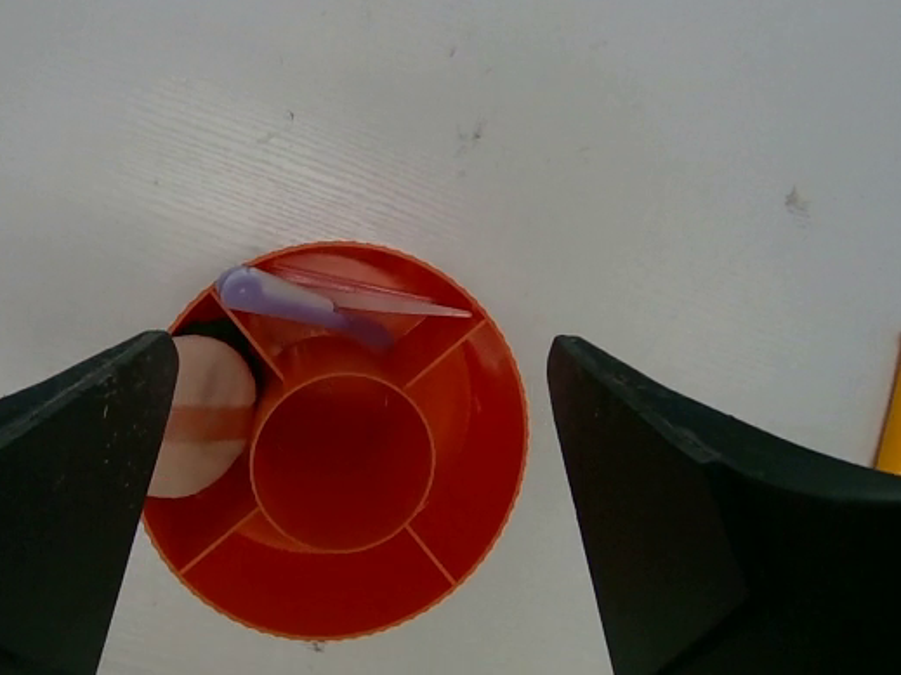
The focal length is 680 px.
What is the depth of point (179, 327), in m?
0.238
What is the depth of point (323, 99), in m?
0.338
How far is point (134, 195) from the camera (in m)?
0.324
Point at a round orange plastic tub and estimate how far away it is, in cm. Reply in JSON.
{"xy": [368, 493], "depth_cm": 24.0}
